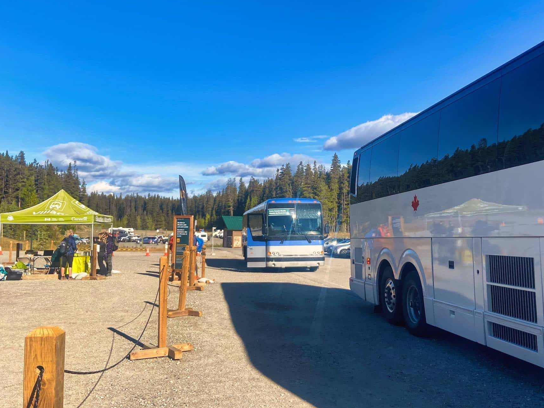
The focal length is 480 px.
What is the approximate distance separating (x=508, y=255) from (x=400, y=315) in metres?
3.87

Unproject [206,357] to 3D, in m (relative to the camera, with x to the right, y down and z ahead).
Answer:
(-0.97, 2.32, 7.51)

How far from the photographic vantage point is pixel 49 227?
66476mm

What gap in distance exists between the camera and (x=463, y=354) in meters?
7.40

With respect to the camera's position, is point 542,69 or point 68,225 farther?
point 68,225

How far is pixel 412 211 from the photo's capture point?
867cm

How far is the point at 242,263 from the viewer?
104 ft

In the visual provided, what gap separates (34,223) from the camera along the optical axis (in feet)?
62.1

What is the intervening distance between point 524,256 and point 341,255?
122 feet

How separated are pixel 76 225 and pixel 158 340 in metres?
15.7

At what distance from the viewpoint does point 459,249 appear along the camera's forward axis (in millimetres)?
6976

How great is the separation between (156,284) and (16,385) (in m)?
12.2

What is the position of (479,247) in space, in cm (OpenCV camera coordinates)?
(286, 61, 645)

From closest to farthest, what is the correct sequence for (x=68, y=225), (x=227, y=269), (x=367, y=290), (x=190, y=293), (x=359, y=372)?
(x=359, y=372) → (x=367, y=290) → (x=190, y=293) → (x=68, y=225) → (x=227, y=269)

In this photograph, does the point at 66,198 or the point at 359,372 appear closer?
the point at 359,372

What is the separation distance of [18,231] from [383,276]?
6169 centimetres

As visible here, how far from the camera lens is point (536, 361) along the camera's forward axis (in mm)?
5255

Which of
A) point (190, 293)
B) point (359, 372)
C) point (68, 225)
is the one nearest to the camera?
point (359, 372)

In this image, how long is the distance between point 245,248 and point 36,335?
25.1 metres

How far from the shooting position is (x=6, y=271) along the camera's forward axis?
1926 cm

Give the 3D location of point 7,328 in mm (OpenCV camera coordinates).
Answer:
(-5125, 2417, 10010)

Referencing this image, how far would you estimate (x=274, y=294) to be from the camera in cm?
1475

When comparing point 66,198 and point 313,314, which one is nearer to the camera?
point 313,314
